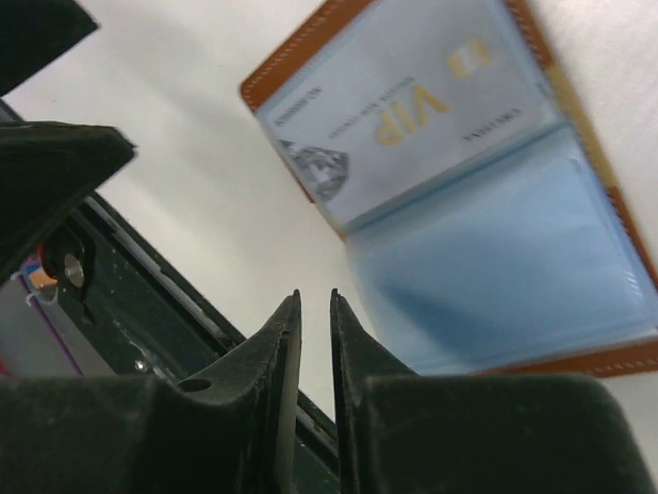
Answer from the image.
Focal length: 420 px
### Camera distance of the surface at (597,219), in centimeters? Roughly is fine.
roughly 12 centimeters

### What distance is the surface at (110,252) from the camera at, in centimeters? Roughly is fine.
roughly 33 centimeters

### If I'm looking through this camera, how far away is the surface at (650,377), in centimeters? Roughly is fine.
roughly 14 centimeters

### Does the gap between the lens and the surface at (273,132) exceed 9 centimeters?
yes

